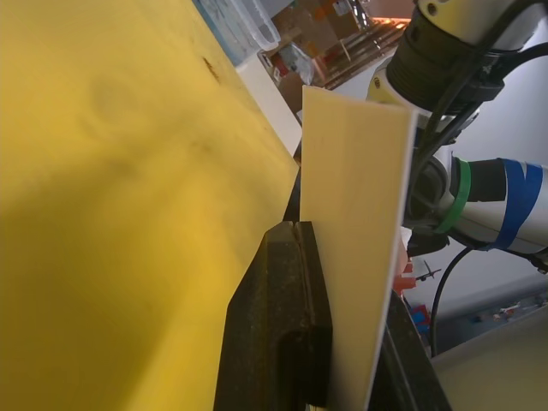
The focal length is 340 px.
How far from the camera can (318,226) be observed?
7.2 cm

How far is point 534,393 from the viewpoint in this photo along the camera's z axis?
0.192 m

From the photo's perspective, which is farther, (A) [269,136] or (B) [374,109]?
(A) [269,136]

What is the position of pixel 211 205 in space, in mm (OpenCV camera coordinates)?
(-45, 0, 238)

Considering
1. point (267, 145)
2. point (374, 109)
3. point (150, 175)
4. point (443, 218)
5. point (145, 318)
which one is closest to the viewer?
point (374, 109)

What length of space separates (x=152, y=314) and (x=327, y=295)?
11.6cm

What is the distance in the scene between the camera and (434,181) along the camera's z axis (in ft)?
0.828

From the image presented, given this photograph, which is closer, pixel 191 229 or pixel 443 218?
pixel 191 229

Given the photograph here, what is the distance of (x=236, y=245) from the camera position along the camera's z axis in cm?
24.4

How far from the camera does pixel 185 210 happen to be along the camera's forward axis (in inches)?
8.27

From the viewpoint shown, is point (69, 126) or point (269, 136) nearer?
point (69, 126)

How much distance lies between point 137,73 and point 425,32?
0.188m

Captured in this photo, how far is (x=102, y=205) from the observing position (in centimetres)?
15.7

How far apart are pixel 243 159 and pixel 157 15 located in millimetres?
157

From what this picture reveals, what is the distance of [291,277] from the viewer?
0.065m

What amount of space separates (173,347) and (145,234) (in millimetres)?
57

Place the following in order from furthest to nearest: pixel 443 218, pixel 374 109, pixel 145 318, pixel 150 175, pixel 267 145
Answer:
1. pixel 267 145
2. pixel 443 218
3. pixel 150 175
4. pixel 145 318
5. pixel 374 109

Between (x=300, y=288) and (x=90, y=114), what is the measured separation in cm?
16.8

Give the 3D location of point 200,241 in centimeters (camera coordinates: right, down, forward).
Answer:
(-4.6, 2.2, 20.9)

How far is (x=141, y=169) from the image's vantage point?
19.3cm

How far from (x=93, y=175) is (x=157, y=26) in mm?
205

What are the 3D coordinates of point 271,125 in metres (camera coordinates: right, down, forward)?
(-0.006, -0.111, 0.466)

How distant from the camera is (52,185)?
14.0 centimetres
